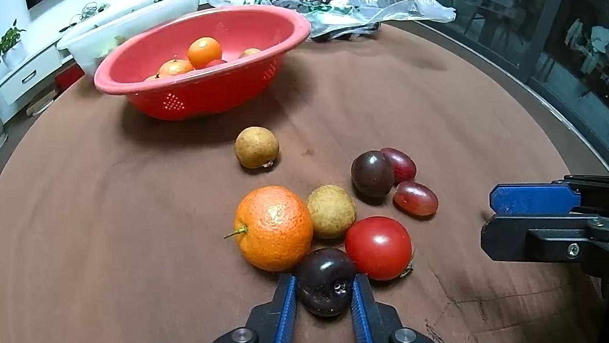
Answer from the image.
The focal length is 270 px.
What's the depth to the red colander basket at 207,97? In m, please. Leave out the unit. 0.167
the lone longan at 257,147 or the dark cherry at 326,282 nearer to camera dark cherry
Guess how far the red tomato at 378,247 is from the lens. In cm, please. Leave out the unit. 11.8
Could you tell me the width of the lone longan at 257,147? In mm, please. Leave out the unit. 28
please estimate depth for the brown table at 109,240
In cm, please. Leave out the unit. 13.2
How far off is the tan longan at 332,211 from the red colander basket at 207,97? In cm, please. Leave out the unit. 12.1
